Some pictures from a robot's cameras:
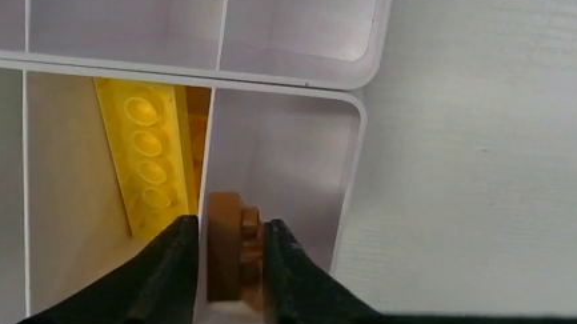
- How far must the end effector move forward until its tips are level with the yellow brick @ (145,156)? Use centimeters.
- 5.5 cm
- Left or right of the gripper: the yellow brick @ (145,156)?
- left
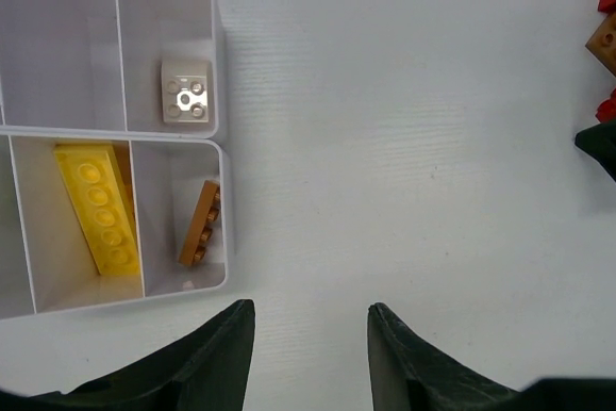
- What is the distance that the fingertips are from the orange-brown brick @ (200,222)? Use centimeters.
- 17.4 cm
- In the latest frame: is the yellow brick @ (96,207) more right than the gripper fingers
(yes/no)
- no
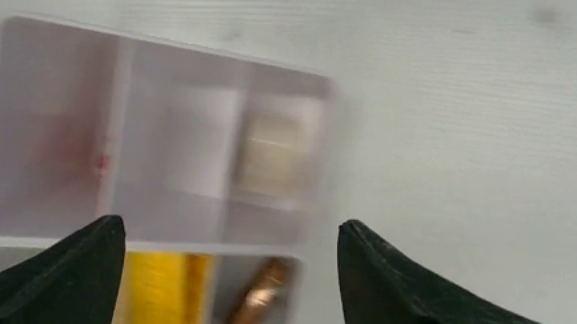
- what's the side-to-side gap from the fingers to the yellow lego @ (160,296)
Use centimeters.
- left: 4.5 cm
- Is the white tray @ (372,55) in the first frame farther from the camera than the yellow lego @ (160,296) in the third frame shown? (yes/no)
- no
